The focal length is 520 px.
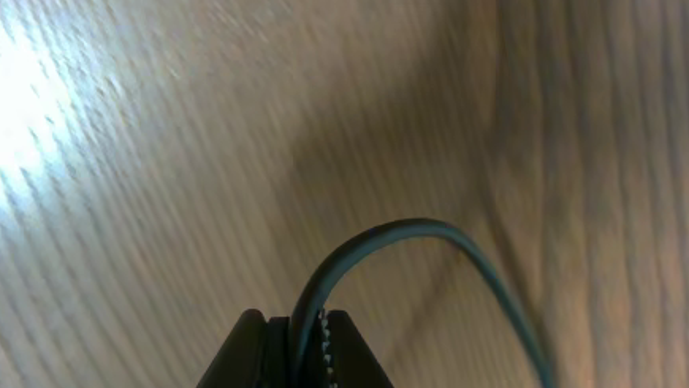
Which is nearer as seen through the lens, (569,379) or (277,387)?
(277,387)

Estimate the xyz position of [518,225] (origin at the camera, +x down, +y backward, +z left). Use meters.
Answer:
(0.010, -0.179, -0.058)

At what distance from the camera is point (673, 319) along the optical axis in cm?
20.8

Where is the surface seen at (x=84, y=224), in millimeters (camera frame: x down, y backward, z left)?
(9, -143, 75)

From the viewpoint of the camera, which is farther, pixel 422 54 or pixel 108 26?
pixel 422 54

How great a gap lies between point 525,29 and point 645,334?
0.417 ft

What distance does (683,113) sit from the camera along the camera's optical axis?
7.14 inches

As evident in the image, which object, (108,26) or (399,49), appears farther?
(399,49)

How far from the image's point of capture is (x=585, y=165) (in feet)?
0.584

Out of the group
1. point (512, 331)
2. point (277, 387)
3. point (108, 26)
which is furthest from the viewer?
point (512, 331)

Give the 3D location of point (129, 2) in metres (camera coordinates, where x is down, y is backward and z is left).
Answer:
(-0.051, -0.129, 0.057)

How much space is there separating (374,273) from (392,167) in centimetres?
3.6

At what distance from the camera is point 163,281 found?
154 mm

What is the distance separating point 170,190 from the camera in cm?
14.6

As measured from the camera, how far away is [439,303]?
18.0 cm

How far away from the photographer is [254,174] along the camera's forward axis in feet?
0.495

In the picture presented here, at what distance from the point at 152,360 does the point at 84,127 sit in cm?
7.6

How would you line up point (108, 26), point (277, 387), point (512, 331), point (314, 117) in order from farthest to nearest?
point (512, 331) > point (314, 117) > point (108, 26) > point (277, 387)

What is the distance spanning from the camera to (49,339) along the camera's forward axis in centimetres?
15.1

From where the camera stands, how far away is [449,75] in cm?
15.7

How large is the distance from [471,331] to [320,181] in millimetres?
78

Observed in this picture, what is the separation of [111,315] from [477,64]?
13.5 cm
